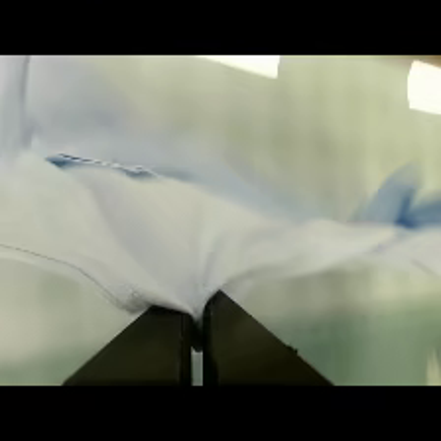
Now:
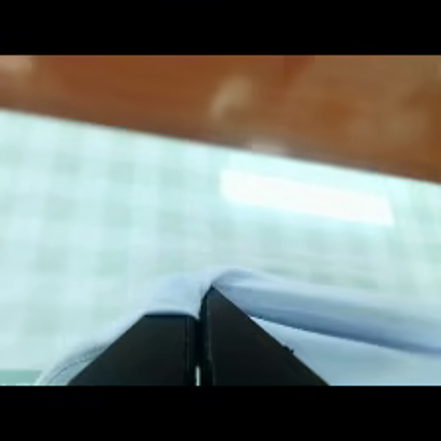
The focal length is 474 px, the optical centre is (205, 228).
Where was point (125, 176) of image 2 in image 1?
out of view
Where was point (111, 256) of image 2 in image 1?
out of view
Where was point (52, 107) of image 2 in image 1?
out of view
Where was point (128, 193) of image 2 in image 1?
out of view
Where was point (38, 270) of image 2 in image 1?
out of view
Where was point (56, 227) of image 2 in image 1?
out of view
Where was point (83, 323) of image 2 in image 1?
out of view
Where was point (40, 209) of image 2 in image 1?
out of view
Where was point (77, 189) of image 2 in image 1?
out of view
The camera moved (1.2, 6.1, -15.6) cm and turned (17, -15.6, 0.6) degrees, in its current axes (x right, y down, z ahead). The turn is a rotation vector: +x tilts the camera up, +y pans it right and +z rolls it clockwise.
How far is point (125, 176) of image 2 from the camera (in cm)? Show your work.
In image 1: out of view, so can't triangulate
Depth by eye ≈ 67.9 cm
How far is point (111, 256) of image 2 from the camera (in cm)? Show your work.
In image 1: out of view, so can't triangulate
Depth by eye ≈ 61.2 cm
